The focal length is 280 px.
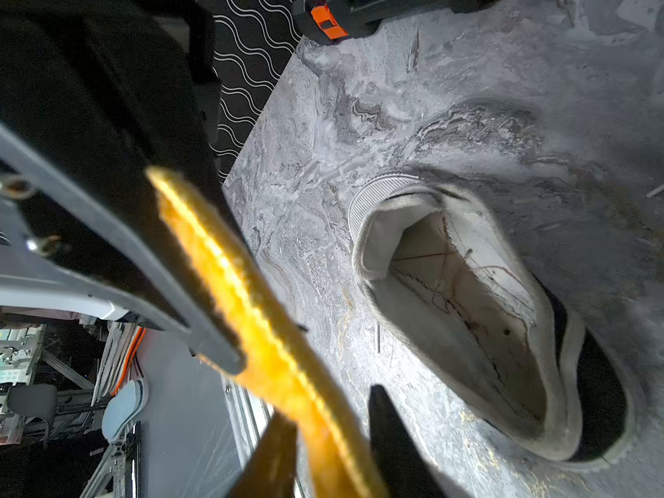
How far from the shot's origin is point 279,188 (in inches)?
17.46

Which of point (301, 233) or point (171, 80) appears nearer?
point (171, 80)

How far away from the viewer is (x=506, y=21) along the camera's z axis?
0.252 meters

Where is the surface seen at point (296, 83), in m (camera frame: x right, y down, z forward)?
(-0.061, -0.266, 0.477)

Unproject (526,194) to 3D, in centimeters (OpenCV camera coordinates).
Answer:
(15.1, -4.0, 21.4)

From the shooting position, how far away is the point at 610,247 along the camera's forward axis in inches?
6.96

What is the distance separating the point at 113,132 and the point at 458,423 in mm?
256

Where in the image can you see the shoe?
(467,301)

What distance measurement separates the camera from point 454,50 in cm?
28.3

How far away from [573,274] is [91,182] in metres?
0.250

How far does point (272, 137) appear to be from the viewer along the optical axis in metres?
0.494

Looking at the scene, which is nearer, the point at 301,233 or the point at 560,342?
the point at 560,342

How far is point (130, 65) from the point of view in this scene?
6.6cm

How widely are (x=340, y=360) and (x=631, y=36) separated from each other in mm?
338

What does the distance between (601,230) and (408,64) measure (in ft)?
0.818

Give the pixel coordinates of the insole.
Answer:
(251,301)

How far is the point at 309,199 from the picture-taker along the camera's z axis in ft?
1.264

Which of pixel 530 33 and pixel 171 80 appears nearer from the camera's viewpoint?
pixel 171 80

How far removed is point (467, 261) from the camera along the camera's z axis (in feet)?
0.717
